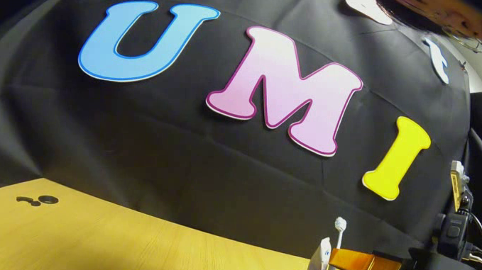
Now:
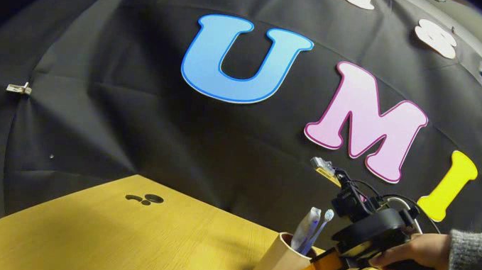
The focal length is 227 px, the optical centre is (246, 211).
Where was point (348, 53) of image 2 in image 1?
[262, 19]
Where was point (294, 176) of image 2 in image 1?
[203, 158]
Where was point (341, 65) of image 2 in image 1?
[252, 29]
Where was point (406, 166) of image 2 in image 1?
[342, 136]
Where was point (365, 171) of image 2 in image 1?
[291, 144]
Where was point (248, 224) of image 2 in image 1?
[157, 221]
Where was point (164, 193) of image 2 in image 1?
[62, 194]
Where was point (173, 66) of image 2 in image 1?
[72, 57]
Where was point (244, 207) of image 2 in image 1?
[153, 204]
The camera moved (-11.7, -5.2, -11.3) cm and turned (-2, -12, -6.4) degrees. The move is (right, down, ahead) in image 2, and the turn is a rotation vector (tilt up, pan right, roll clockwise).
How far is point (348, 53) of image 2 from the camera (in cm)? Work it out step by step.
Same point in image 1: (262, 19)
Lens distortion: too large to triangulate
Depth by eye ~ 45.4 cm
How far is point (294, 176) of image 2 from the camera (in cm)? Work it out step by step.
Same point in image 1: (203, 158)
Lens distortion: too large to triangulate
Depth by eye ~ 63.7 cm
